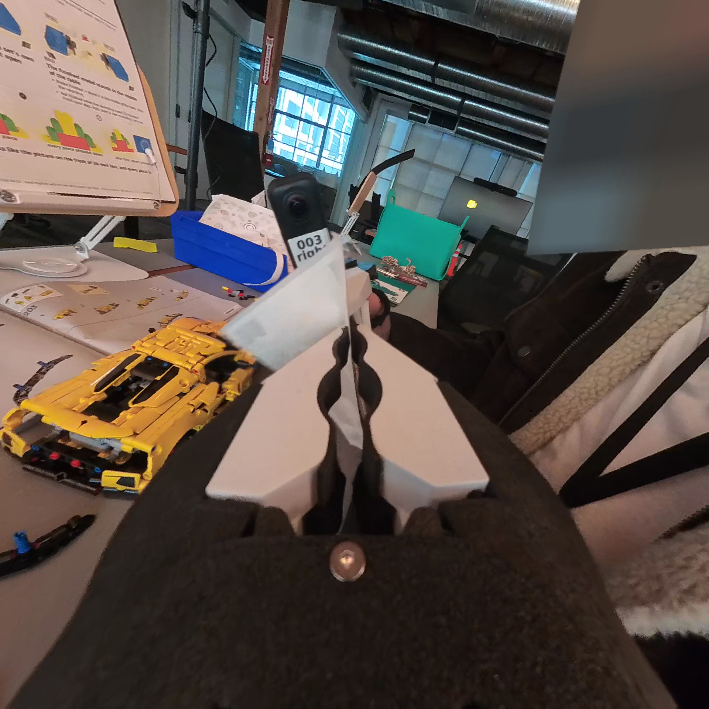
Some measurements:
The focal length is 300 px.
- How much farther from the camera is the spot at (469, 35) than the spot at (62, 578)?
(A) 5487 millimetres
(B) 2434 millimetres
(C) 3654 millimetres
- (C)
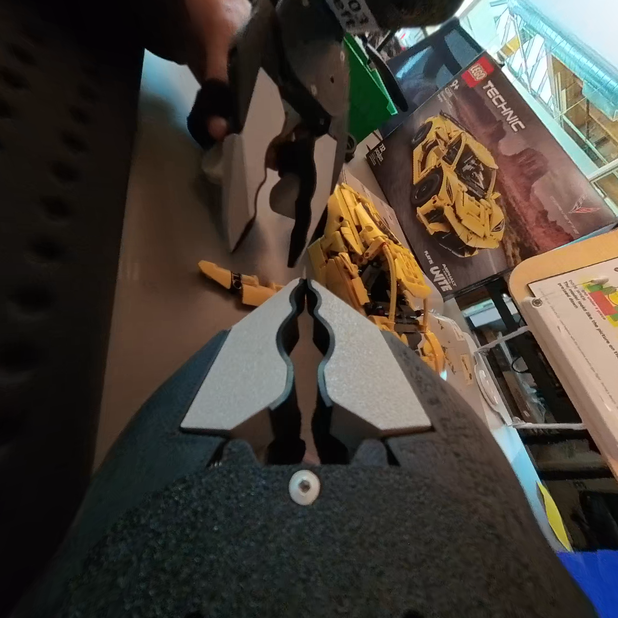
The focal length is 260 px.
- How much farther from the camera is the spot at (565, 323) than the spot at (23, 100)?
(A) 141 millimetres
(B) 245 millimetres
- (B)
